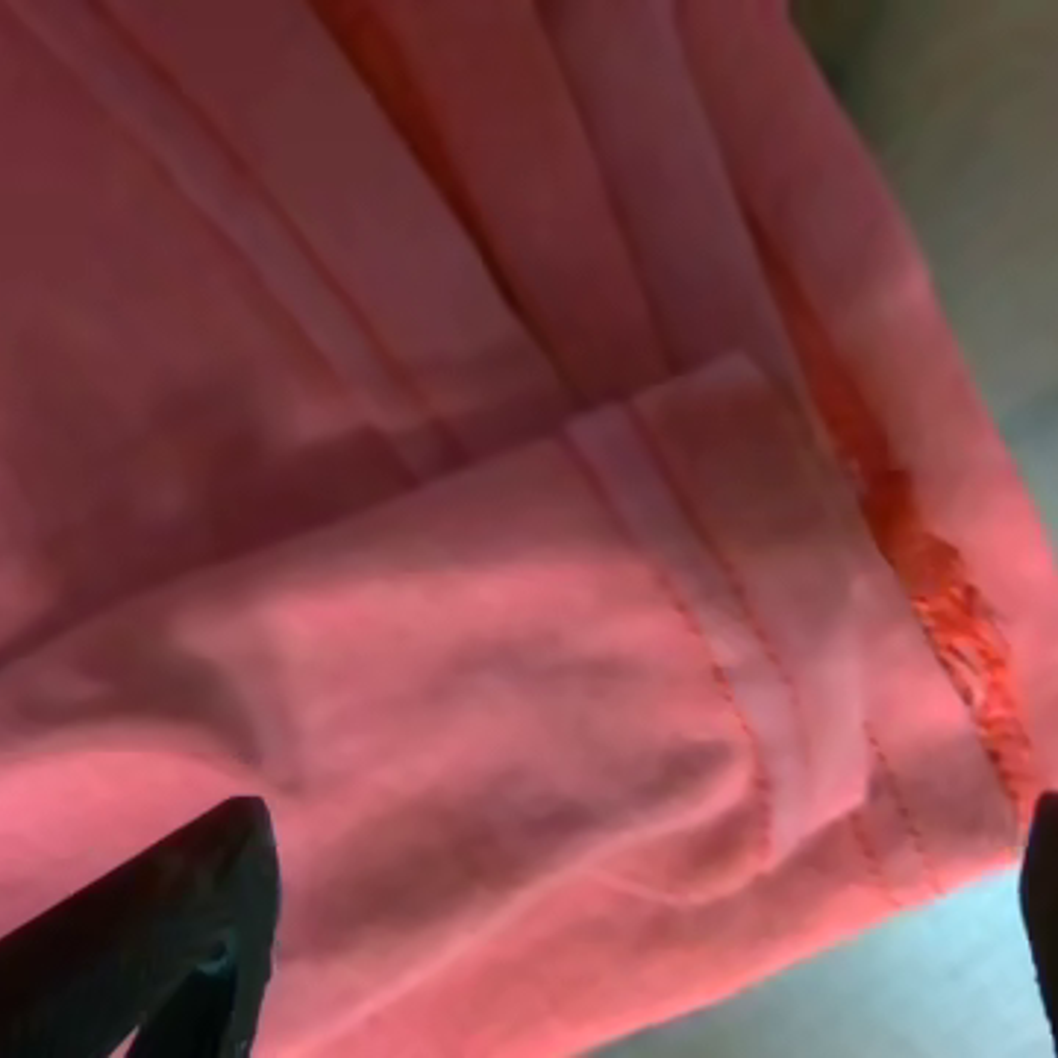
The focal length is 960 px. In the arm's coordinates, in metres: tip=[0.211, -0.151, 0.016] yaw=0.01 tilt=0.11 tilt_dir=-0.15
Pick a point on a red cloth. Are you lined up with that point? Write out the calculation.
Red cloth: pixel (362, 454)
Where the gripper would land: (623, 729)
Offset right in the picture ≈ -0.028 m
Offset up in the picture ≈ 0.034 m
Picture right, in the arm's axes = (cos(yaw), sin(yaw)) = (cos(0.01), sin(0.01)) = (1.000, 0.010)
Picture up, in the arm's axes = (-sin(yaw), cos(yaw)) = (-0.010, 1.000)
Move = offset right × picture right + offset up × picture up = -0.028 × (1.000, 0.010) + 0.034 × (-0.010, 1.000) = (-0.028, 0.034) m
Goal = tip + move = (0.211, -0.151) + (-0.028, 0.034) = (0.183, -0.117) m
Distance to move = √((-0.028)² + 0.034²) = 0.044 m
Lined up (within 0.02 m)? 0.044 ≥ 0.02, so no
